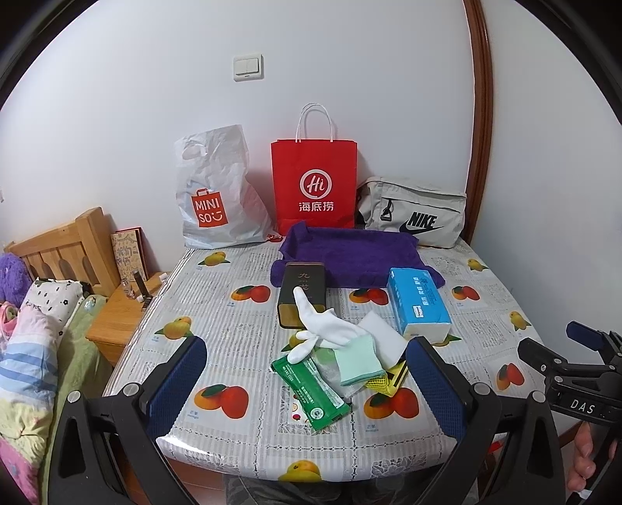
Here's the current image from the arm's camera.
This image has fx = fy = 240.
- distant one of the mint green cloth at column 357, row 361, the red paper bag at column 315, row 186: The red paper bag
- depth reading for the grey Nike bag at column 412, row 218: 622 millimetres
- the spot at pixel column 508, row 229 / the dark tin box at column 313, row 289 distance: 711 millimetres
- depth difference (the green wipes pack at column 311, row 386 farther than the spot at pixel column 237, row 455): 76 millimetres
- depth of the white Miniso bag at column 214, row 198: 528 millimetres
